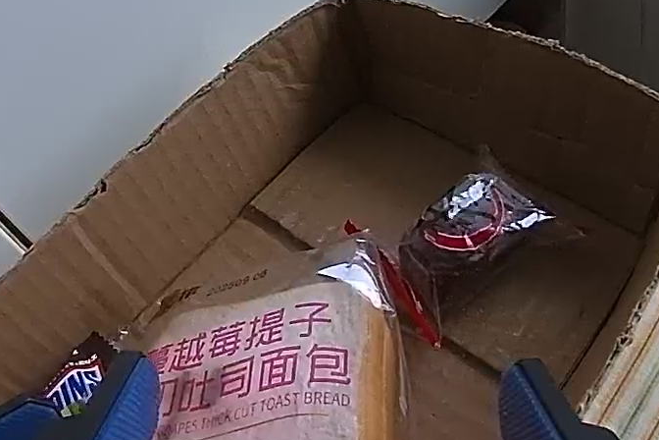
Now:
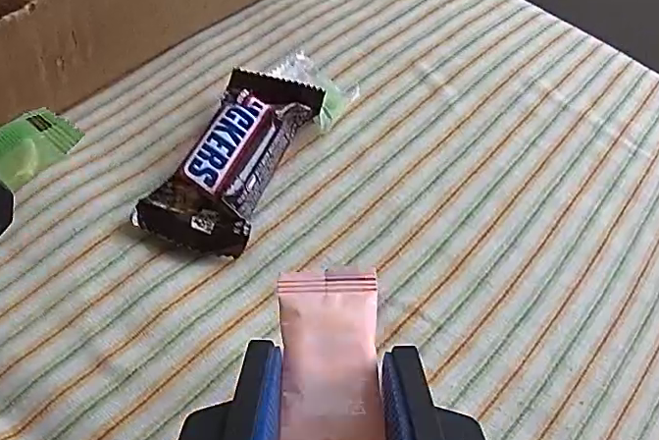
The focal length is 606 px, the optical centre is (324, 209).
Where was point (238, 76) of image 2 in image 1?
out of view
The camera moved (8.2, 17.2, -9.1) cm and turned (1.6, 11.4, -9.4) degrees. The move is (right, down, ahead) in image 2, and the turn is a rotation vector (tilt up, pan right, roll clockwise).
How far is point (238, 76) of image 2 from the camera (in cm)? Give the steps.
In image 1: out of view, so can't triangulate
Estimated depth ≈ 24.0 cm
